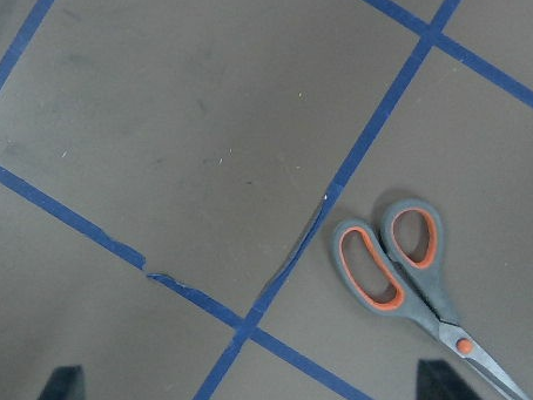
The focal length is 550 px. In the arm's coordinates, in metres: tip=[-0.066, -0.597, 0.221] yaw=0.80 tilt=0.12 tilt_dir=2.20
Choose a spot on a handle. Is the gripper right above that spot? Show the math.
Handle: pixel (424, 272)
Where the gripper would land: (221, 265)
Offset right in the picture ≈ 0.136 m
Offset up in the picture ≈ -0.007 m
Picture right, in the arm's axes = (cos(yaw), sin(yaw)) = (cos(0.80), sin(0.80)) = (0.697, 0.717)
Picture up, in the arm's axes = (-sin(yaw), cos(yaw)) = (-0.717, 0.697)
Move = offset right × picture right + offset up × picture up = 0.136 × (0.697, 0.717) + (-0.007) × (-0.717, 0.697) = (0.100, 0.093) m
Goal = tip + move = (-0.066, -0.597) + (0.100, 0.093) = (0.034, -0.504) m
Length of the move = √(0.100² + 0.093²) = 0.137 m
Lined up (within 0.02 m)? 0.137 ≥ 0.02, so no
